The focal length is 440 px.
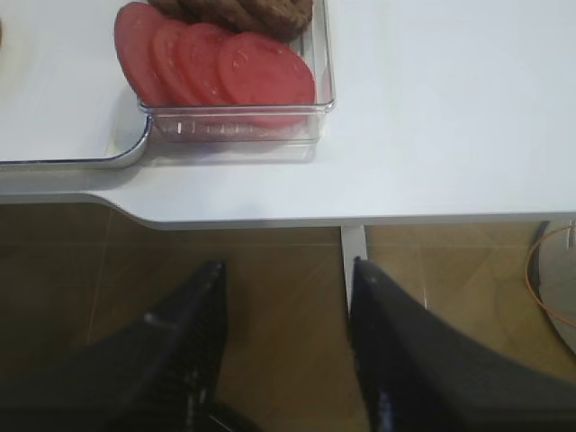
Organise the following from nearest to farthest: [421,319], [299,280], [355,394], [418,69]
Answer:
[421,319] → [418,69] → [355,394] → [299,280]

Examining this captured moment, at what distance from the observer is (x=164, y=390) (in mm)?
65

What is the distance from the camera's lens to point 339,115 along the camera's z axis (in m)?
0.350

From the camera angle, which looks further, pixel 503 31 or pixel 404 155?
pixel 503 31

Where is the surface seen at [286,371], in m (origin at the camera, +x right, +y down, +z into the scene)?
(-0.009, 0.385, 1.005)

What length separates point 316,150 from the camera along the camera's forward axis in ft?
1.105

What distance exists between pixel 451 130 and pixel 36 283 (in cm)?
107.3

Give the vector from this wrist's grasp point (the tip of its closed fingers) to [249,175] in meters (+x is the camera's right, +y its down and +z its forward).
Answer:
(-0.030, -0.045, 0.204)

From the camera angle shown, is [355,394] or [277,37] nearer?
[277,37]

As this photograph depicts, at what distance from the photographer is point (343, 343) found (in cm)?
102.9

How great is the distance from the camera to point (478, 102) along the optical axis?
358mm

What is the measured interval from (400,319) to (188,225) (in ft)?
0.825

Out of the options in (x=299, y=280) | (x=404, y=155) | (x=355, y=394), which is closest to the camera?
(x=404, y=155)

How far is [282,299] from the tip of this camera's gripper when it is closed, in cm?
97.0

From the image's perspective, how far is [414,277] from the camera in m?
1.085

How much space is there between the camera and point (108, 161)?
302 mm

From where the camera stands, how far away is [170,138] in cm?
33.0

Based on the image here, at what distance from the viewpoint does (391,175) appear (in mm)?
330

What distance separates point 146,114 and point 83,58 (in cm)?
11.9

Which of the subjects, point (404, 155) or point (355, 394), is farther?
point (355, 394)

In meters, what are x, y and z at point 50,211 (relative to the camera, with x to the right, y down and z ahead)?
(-0.626, 0.025, 1.156)

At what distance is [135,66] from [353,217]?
0.177 m

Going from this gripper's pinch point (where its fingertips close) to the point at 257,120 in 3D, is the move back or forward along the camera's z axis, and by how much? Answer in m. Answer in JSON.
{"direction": "forward", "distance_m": 0.185}

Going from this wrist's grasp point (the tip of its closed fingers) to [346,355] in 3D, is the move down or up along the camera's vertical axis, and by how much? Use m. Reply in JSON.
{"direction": "down", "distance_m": 0.330}

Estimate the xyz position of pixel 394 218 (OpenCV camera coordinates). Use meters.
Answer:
(0.076, 0.012, 0.319)

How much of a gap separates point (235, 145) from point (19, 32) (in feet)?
0.702

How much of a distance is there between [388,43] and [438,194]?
0.474ft
